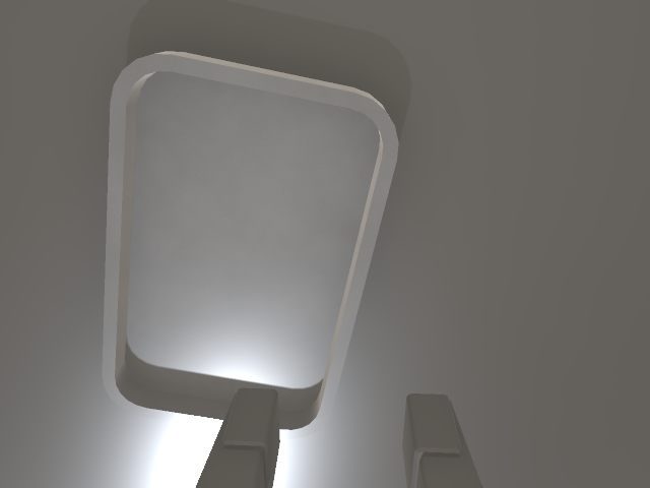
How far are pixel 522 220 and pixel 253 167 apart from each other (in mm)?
145

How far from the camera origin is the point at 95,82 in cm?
24.9

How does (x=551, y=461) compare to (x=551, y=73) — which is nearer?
(x=551, y=73)

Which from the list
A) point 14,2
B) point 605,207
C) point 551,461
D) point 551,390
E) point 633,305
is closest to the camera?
point 14,2

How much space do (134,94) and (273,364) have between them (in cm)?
16.9

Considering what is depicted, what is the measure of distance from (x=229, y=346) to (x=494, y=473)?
20.0 cm

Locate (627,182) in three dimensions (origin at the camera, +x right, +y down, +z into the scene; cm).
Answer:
(15.6, -3.2, 26.6)

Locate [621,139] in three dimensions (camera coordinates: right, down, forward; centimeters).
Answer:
(14.8, -5.2, 25.8)

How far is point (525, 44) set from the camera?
240mm

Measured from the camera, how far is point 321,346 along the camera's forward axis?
0.30 meters

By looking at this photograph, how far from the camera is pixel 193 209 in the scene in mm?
271

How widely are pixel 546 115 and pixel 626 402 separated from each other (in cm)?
19.4

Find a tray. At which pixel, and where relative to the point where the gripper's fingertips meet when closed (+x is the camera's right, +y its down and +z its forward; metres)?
[237,236], offset (-0.051, -0.039, 0.173)

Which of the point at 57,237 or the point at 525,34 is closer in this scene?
the point at 525,34

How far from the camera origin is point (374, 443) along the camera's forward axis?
0.34 m

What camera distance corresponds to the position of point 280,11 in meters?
0.24

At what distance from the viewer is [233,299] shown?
0.961 feet

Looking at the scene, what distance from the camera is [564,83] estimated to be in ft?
0.81
